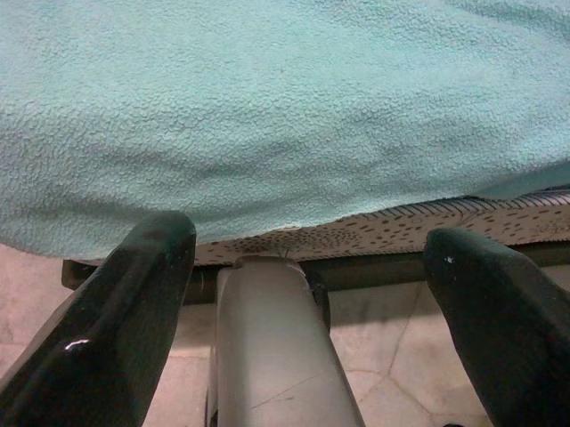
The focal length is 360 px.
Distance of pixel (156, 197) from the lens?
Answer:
about 16.5 centimeters
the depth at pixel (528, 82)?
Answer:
about 19.2 centimeters
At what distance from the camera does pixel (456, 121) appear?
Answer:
about 18.3 centimeters
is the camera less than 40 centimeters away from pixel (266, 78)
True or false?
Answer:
true
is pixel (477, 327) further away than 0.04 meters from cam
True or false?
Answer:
true
